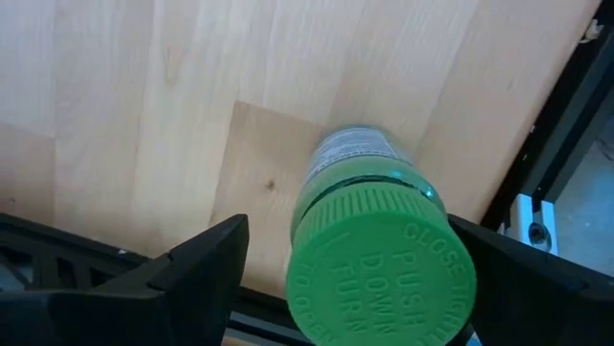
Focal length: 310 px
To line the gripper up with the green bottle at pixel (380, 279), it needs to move 0.6 cm right.
